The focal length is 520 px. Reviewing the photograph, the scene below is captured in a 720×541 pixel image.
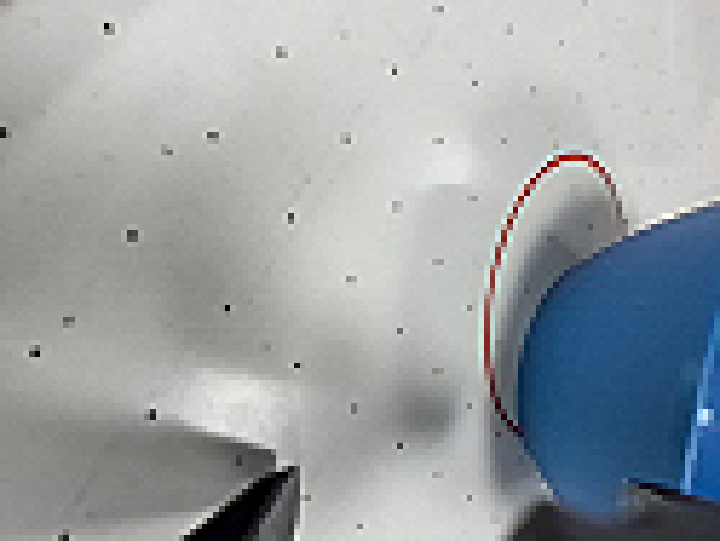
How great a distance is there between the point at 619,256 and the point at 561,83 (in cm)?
7.0

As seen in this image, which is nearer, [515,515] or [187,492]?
[187,492]

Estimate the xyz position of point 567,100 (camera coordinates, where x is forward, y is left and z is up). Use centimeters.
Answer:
(20.1, -8.1, 6.6)

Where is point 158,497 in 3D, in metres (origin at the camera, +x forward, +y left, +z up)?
(0.109, 0.041, -0.047)

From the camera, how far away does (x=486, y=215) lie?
0.572 ft

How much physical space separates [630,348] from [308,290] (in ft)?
0.318

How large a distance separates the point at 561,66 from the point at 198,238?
0.515 ft

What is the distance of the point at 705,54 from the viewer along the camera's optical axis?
30.6cm

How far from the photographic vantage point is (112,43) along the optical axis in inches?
3.67

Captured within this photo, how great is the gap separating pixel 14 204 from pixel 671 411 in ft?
0.507

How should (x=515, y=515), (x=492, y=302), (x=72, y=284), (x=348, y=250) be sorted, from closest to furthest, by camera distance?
(x=72, y=284) → (x=348, y=250) → (x=492, y=302) → (x=515, y=515)

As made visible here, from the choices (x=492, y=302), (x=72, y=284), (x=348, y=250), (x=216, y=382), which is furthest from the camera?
(x=492, y=302)

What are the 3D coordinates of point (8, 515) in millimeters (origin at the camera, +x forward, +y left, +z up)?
(91, 60, -42)

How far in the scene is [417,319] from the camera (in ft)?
0.515

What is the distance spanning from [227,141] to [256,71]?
1.6cm

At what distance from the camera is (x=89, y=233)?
9.4 cm

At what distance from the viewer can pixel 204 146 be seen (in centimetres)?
10.6

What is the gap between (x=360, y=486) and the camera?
0.489 feet

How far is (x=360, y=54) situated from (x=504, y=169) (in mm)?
72

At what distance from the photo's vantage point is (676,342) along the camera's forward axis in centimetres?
13.9

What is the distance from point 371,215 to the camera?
139 mm

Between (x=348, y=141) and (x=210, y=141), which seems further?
(x=348, y=141)
